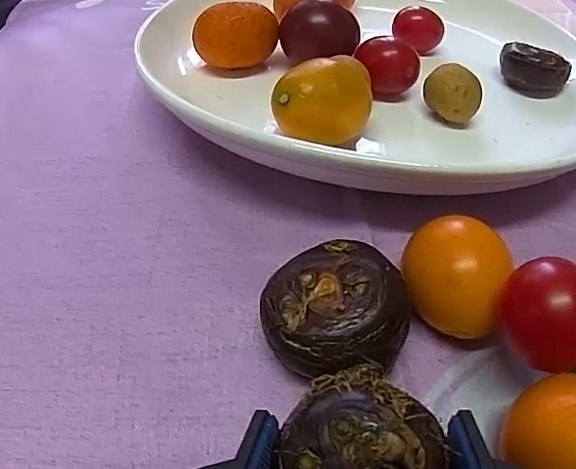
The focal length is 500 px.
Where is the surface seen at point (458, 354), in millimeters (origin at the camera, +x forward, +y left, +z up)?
(147, -53, -37)

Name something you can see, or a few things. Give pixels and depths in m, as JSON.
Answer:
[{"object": "orange tomato", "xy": [455, 274], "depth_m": 0.137}]

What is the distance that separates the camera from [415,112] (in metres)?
0.23

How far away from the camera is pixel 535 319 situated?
0.12 m

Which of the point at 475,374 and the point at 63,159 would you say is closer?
the point at 475,374

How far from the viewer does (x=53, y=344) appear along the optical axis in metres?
0.15

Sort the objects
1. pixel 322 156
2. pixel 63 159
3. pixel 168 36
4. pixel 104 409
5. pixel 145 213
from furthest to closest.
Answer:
pixel 168 36
pixel 63 159
pixel 145 213
pixel 322 156
pixel 104 409

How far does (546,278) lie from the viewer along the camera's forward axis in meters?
0.12

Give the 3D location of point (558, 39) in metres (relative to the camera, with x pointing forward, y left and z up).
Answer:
(0.268, -0.166, 0.131)

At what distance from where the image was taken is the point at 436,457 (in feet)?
0.32

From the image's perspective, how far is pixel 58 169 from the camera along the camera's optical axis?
0.691ft

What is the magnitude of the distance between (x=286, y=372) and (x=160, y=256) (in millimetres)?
64

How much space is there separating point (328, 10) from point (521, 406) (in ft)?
0.66

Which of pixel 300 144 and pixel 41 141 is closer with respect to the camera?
pixel 300 144

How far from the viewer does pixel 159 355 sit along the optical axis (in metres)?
0.15

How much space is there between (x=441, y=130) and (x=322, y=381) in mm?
147

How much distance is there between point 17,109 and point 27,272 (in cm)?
12.8

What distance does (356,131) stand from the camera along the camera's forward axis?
19.3cm
